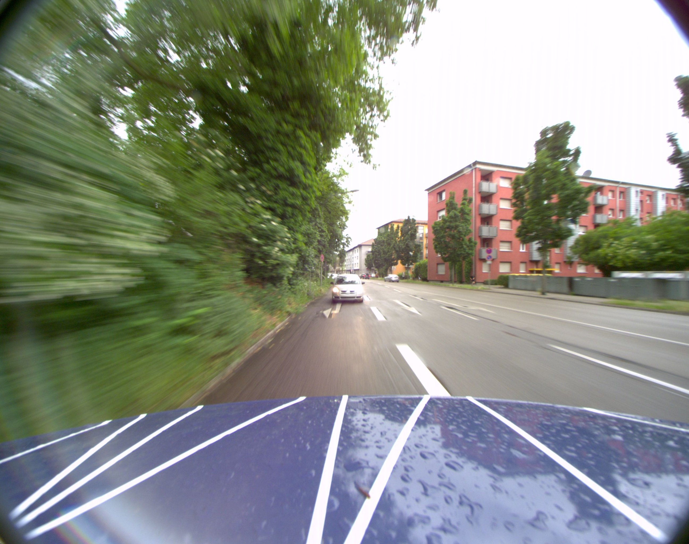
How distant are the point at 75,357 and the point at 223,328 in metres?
1.92

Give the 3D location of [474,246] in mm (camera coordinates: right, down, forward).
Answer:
(14670, -3249, 27493)

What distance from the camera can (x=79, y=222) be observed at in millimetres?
1945

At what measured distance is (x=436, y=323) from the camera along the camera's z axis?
837 centimetres

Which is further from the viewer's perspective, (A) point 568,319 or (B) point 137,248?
(A) point 568,319

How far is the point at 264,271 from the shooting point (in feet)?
30.1

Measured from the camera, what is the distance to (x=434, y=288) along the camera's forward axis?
1095 inches

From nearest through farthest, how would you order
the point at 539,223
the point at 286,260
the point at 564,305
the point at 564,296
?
the point at 286,260
the point at 564,305
the point at 539,223
the point at 564,296

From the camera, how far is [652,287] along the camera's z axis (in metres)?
12.6

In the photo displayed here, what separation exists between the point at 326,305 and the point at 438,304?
615cm

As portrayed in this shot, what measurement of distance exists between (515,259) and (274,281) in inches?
1312

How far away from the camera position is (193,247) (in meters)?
5.01

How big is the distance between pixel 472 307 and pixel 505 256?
24.1 metres

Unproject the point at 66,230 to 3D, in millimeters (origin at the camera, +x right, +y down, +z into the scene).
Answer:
(-2432, -385, 2105)

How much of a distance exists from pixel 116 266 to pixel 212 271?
118 inches

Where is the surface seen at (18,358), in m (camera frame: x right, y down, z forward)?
(-2.88, 0.74, 2.13)

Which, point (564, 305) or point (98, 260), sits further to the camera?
point (564, 305)

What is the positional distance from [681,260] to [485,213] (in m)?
15.4

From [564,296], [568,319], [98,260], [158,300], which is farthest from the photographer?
[564,296]

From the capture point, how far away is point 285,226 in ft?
28.5

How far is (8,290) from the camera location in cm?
150

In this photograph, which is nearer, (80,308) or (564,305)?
(80,308)

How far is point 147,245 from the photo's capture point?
239cm
